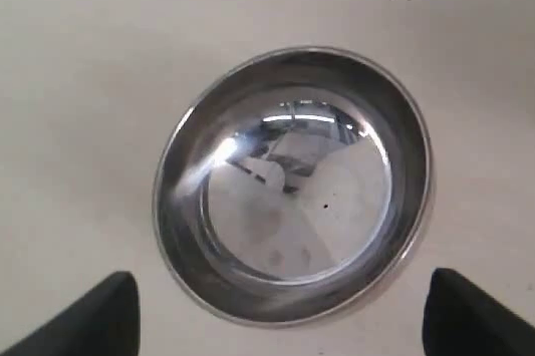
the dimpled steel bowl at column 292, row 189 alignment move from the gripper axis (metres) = 0.008 to the right, 0.041 down
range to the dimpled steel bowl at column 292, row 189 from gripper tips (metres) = 0.179
